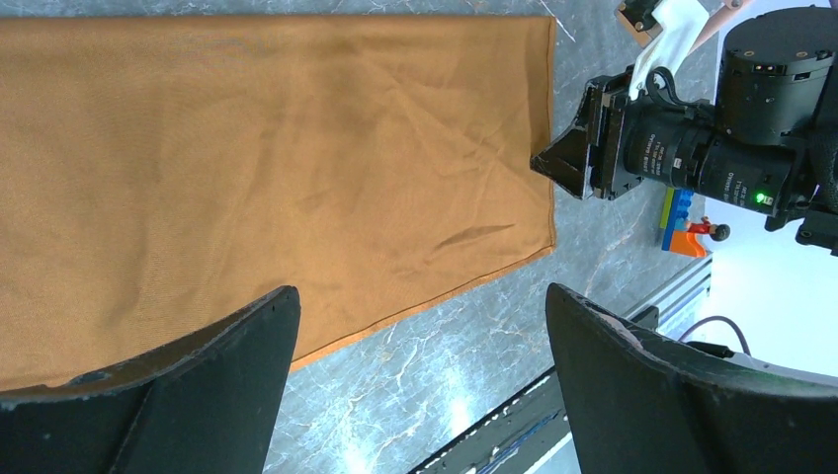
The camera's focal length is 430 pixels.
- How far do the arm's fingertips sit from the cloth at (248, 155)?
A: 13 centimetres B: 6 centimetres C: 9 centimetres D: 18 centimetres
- D
